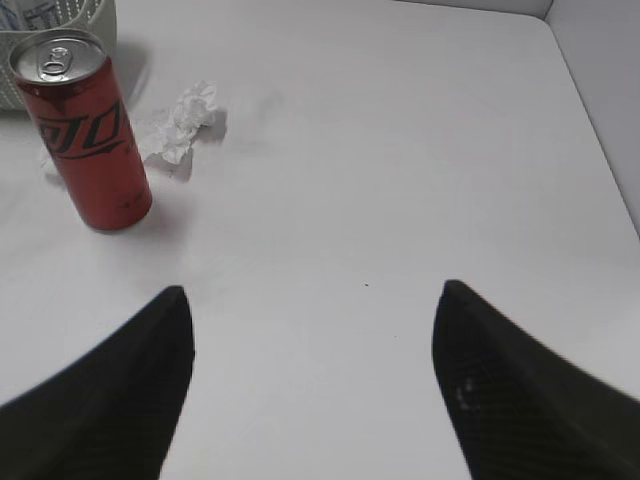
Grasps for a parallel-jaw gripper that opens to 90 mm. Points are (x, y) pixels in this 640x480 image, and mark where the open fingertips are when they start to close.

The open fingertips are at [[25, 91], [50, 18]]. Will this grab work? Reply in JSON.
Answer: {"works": false, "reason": "finger_hits_object"}

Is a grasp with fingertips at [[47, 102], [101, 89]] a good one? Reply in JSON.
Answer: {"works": false, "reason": "too_narrow"}

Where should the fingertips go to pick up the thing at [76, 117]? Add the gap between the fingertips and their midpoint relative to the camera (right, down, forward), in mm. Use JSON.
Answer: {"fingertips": [[8, 111], [136, 80]], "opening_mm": 76, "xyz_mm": [-155, -79, 310]}

